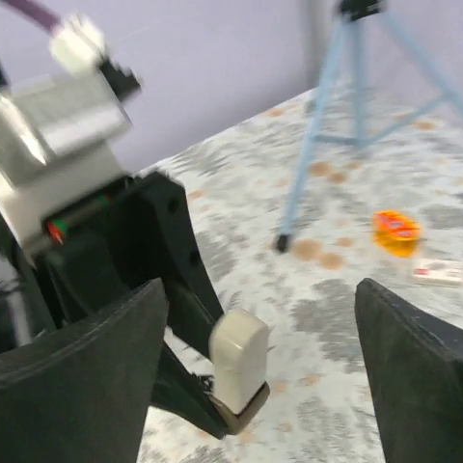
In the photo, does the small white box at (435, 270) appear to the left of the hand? No
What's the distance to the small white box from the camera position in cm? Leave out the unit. 49.2
